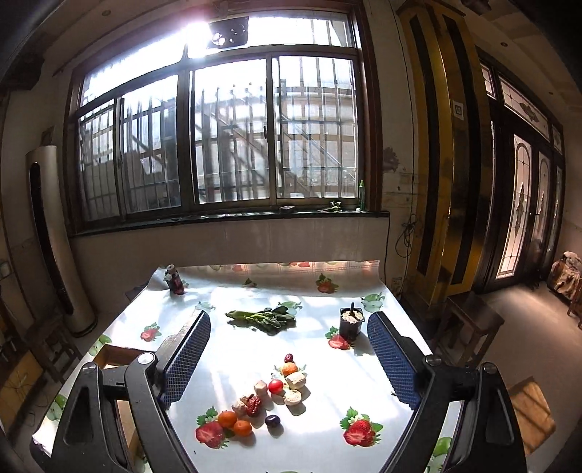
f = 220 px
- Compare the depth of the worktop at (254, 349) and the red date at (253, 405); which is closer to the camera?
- the red date
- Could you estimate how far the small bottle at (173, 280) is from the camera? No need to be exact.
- 75 cm
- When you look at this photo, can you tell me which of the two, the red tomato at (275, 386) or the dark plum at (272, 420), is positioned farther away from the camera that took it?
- the red tomato
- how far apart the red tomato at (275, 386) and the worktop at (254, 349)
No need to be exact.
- 14 cm
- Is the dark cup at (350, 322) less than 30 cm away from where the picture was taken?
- no
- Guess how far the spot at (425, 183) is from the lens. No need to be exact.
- 125 cm
